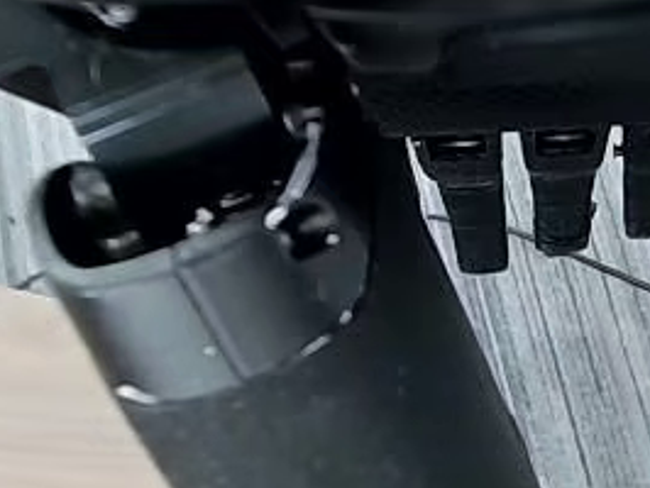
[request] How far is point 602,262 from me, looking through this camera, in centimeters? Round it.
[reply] 62 centimeters
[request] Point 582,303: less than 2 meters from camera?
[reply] Yes
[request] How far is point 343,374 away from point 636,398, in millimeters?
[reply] 586 millimeters
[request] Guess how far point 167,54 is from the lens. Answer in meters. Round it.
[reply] 0.06 meters
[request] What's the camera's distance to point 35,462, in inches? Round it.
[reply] 19 inches
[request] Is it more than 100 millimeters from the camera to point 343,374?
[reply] No
